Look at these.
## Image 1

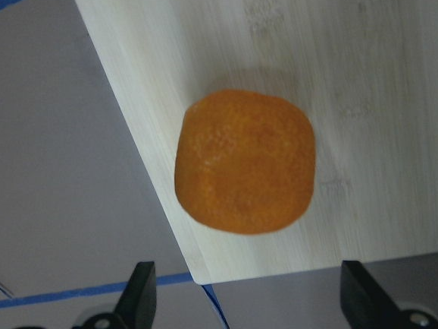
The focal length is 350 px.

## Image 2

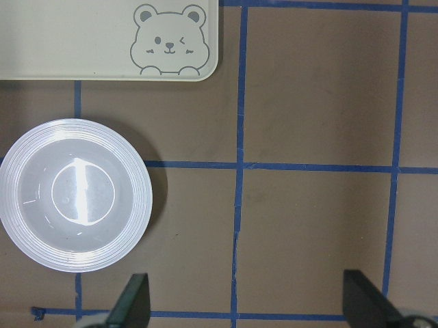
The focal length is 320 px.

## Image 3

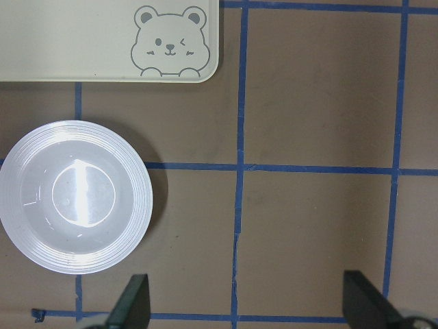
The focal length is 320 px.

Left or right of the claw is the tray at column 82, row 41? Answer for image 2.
left

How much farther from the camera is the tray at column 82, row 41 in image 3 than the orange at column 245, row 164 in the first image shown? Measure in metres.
0.32 metres

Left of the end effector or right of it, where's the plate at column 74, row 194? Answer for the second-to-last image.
left

